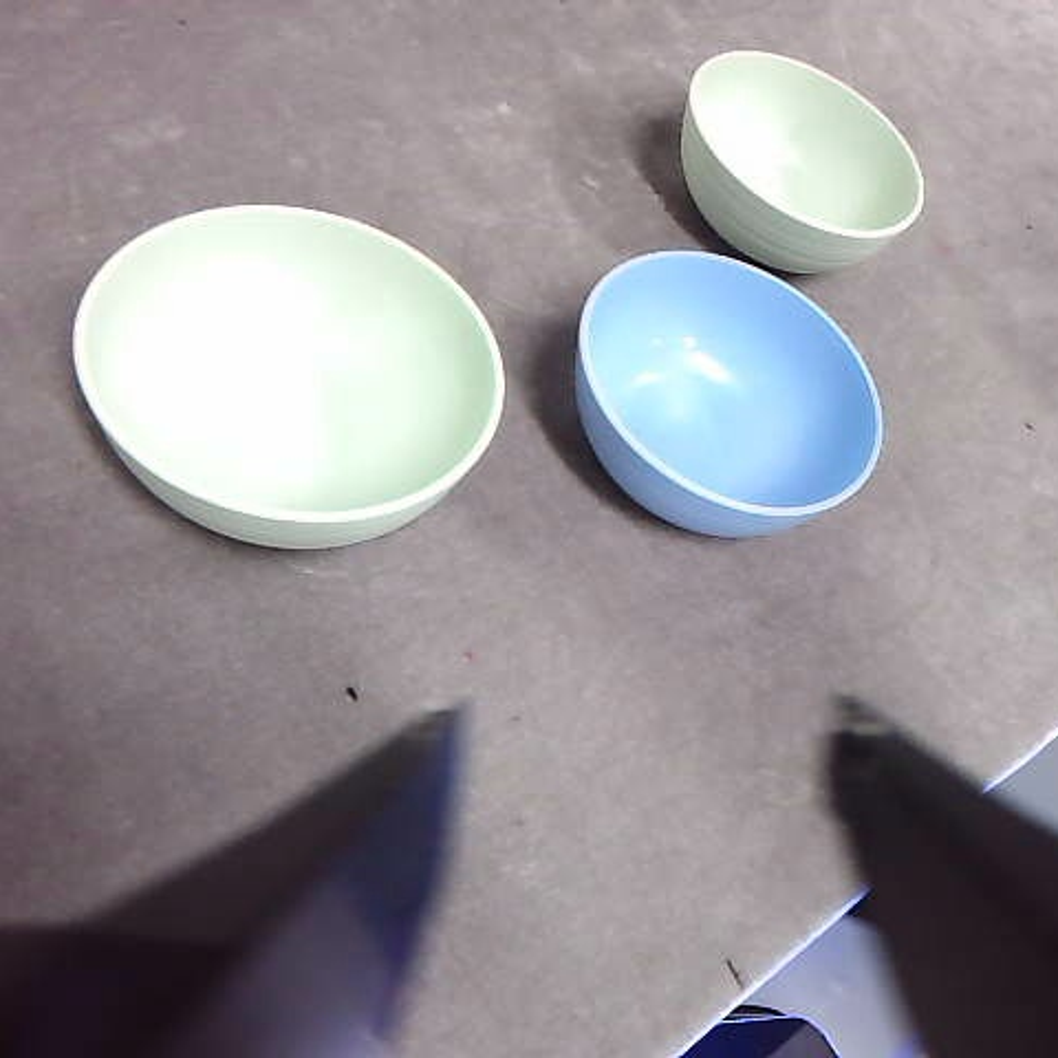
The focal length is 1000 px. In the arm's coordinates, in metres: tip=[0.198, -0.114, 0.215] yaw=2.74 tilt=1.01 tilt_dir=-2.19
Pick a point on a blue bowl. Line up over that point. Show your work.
Blue bowl: pixel (726, 395)
Spot straight below the gripper: (414, 1017)
Offset right in the image ≈ 0.110 m
Offset up in the image ≈ 0.273 m
Image right, in the arm's axes = (cos(yaw), sin(yaw)) = (cos(2.74), sin(2.74)) = (-0.920, 0.391)
Image up, in the arm's axes = (-sin(yaw), cos(yaw)) = (-0.391, -0.920)
Move = offset right × image right + offset up × image up = 0.110 × (-0.920, 0.391) + 0.273 × (-0.391, -0.920) = (-0.208, -0.208) m
New position = tip + move = (0.198, -0.114) + (-0.208, -0.208) = (-0.010, -0.322) m
Distance to move = √((-0.208)² + (-0.208)²) = 0.294 m
Already lined up (within 0.02 m)? 0.294 ≥ 0.02, so no
